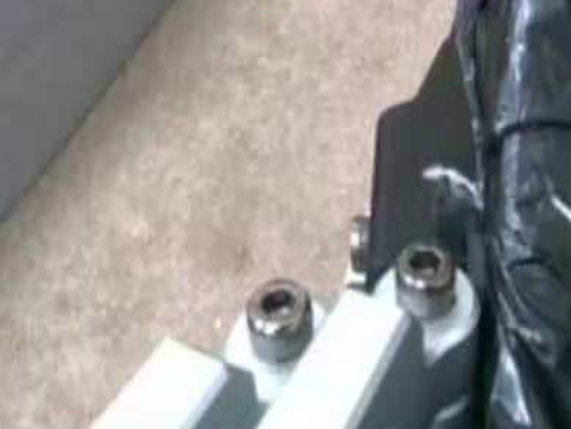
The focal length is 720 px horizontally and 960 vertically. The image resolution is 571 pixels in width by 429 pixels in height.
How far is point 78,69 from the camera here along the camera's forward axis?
0.610m

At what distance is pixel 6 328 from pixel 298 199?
0.701ft

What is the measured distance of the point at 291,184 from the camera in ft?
1.822

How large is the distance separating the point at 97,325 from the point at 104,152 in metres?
0.129

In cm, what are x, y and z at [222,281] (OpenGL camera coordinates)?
(-4.2, -3.4, -52.3)

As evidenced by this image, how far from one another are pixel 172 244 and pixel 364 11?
0.232 metres

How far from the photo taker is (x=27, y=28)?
0.552m

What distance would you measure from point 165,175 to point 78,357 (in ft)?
0.406

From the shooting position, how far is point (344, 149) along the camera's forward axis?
56.1 cm

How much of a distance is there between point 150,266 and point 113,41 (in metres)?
0.173

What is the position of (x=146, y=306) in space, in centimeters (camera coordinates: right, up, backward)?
(-9.4, -4.6, -52.8)

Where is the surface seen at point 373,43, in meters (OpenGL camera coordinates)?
(0.077, 0.111, -0.612)

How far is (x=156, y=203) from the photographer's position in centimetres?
57.4

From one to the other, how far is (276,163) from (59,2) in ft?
0.622

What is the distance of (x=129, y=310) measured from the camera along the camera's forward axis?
530 mm

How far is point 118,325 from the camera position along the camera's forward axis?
0.525 m

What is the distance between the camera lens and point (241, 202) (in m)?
0.558

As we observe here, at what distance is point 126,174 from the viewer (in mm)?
597
